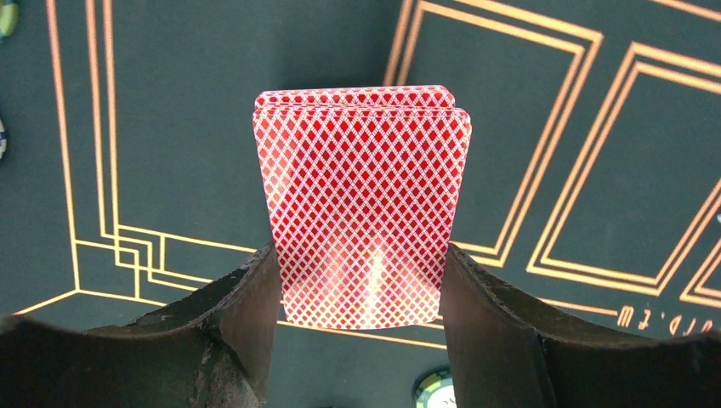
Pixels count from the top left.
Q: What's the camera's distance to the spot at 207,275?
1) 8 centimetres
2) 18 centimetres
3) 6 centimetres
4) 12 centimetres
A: 2) 18 centimetres
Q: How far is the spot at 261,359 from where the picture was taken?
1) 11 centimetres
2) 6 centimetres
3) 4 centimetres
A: 1) 11 centimetres
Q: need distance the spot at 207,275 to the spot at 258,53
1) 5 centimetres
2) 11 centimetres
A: 2) 11 centimetres
